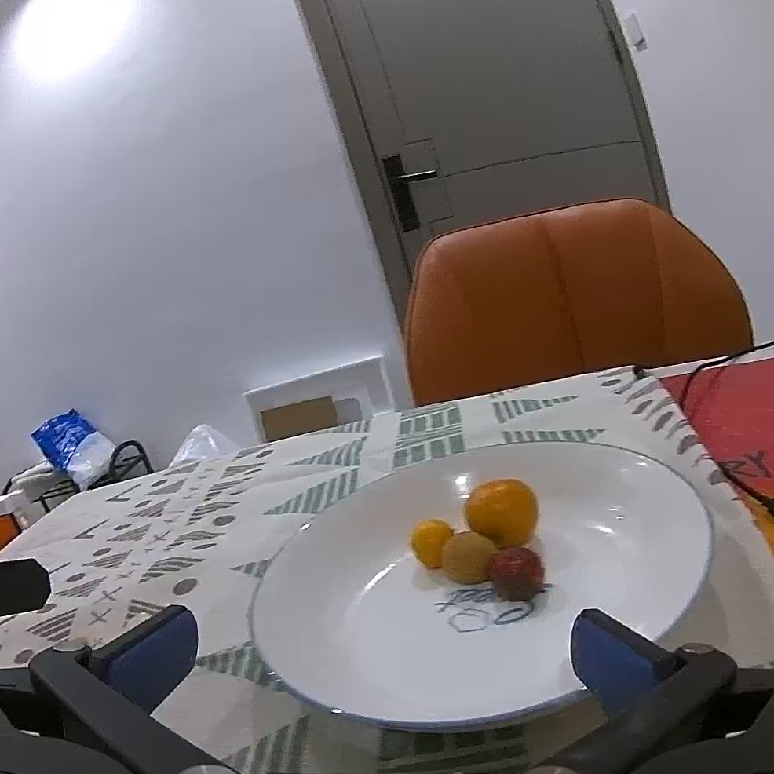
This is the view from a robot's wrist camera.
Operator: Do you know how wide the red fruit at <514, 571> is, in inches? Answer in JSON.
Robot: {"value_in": 1.0}
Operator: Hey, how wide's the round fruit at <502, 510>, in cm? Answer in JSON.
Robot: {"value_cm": 3.7}
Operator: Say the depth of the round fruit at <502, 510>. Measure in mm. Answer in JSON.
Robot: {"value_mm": 289}
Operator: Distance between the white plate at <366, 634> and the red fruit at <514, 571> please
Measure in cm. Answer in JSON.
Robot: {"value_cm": 7.6}
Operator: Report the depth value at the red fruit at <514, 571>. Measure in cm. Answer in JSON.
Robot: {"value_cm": 25.5}
